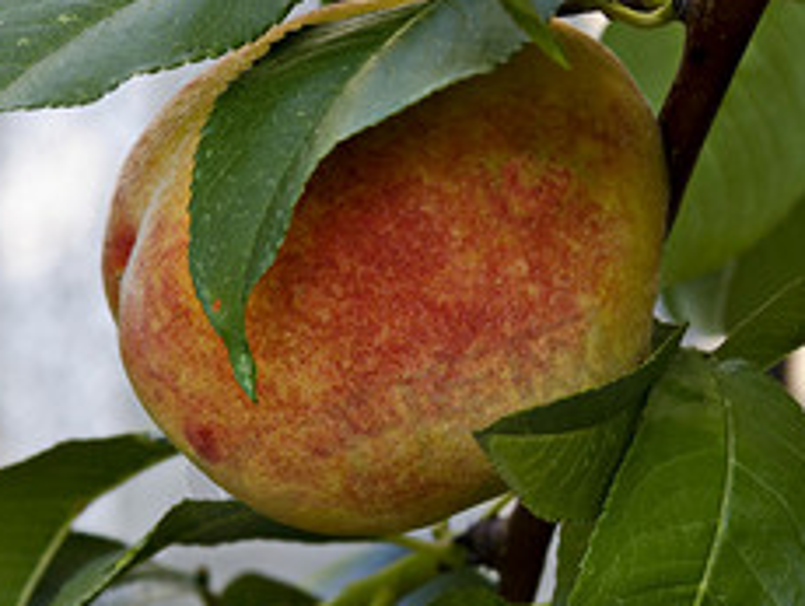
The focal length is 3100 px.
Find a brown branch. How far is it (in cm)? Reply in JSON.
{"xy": [705, 71], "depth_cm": 40.3}
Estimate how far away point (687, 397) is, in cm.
38.8
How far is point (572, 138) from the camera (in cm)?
38.9
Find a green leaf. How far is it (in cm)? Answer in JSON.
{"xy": [320, 120], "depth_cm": 36.5}
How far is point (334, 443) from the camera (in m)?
0.392
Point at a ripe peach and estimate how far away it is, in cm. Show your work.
Pixel: (404, 285)
Edges: (152, 411), (656, 152)
Size in pixels = √((656 − 152)² + (411 − 152)²) = 567 px
Real size ≈ 7.1 cm
Distance from the camera = focal length × real size ÷ size in pixels = 3100 × 7.1 ÷ 567 = 38.8 cm
